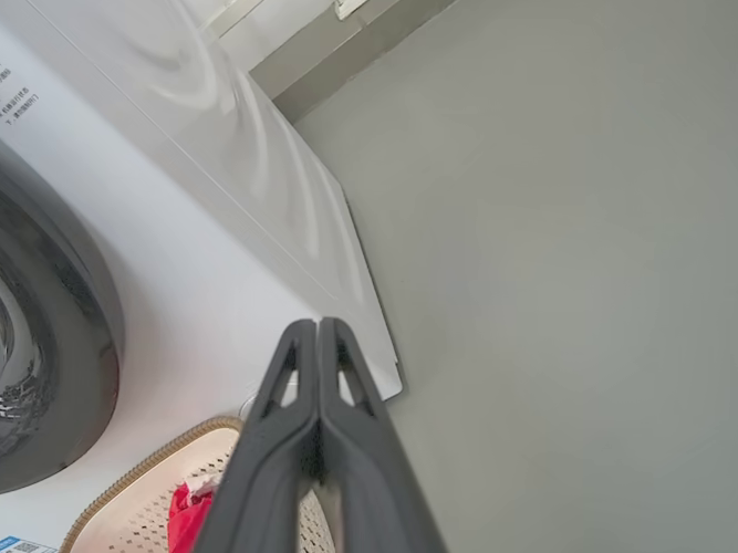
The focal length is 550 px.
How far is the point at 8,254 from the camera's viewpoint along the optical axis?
337mm

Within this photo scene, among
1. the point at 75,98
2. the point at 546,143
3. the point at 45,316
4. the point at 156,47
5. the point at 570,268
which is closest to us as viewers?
the point at 75,98

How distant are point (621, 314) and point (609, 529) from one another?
177 mm

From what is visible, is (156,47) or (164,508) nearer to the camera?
(156,47)

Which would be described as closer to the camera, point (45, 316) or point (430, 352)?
point (45, 316)

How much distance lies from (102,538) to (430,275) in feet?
1.51

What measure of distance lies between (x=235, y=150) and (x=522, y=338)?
1.074ft

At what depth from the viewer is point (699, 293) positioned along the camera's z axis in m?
0.48

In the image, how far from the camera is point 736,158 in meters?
0.53

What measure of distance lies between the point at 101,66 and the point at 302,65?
756mm

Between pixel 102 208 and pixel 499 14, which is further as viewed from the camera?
pixel 499 14

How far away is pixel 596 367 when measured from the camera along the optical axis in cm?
49.0

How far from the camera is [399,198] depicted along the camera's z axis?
0.78 metres

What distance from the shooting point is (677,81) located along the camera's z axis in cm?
61.7

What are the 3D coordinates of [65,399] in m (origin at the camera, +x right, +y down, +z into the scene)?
(-0.254, 0.105, 0.432)

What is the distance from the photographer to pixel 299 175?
26.18 inches

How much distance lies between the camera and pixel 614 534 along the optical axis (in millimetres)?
414

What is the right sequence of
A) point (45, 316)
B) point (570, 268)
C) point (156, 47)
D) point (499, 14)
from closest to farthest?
point (45, 316)
point (156, 47)
point (570, 268)
point (499, 14)

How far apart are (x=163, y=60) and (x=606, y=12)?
601mm

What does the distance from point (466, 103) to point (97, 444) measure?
2.173 feet

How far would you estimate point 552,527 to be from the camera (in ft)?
1.44

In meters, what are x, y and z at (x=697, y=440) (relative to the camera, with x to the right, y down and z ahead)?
(0.230, 0.116, 0.420)

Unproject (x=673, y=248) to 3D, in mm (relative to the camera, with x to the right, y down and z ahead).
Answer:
(265, -26, 513)
